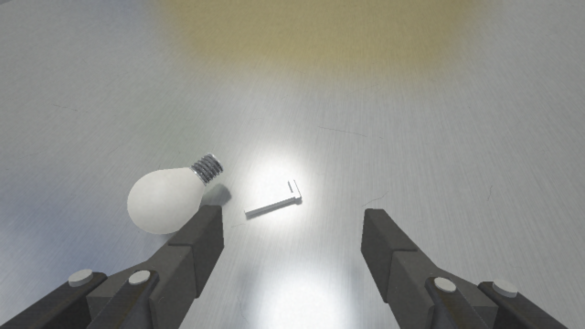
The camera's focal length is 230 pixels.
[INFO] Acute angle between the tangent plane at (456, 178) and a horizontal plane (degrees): 0°
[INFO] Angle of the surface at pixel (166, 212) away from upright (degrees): 31°
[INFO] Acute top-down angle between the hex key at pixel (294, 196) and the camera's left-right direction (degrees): 19°
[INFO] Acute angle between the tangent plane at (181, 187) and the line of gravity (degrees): 41°
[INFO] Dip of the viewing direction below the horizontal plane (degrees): 52°
